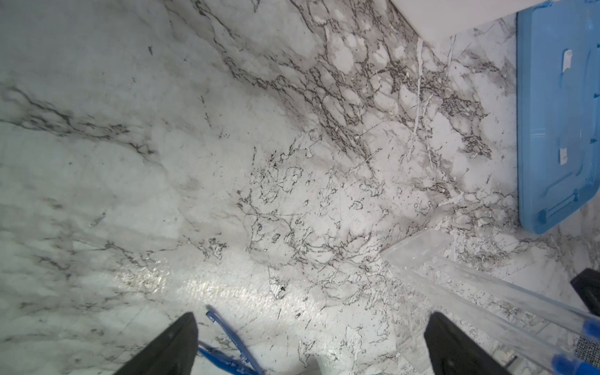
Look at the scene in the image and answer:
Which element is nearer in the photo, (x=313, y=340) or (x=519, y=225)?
(x=313, y=340)

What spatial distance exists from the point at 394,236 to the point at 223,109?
21.4cm

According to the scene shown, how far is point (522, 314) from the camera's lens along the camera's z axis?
398mm

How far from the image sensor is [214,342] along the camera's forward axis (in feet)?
0.658

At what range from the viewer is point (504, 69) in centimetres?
29.9

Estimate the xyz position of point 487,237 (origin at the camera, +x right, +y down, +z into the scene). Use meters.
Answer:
(0.276, 0.069, 0.330)

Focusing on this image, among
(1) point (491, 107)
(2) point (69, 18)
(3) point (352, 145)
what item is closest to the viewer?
(2) point (69, 18)

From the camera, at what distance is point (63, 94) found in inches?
5.93

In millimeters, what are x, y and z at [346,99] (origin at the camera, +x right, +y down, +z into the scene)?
(45, -77, 221)

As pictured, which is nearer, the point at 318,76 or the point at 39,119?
the point at 39,119

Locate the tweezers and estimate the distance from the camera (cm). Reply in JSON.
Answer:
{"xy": [247, 374], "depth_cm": 20.9}

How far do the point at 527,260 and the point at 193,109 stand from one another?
54.4cm

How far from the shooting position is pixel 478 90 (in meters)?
0.285

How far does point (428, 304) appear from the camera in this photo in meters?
0.298

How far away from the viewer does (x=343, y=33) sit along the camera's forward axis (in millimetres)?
212

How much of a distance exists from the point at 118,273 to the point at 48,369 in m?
0.071

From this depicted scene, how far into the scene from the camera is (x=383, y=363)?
0.280 metres

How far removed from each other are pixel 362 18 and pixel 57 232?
28.2cm
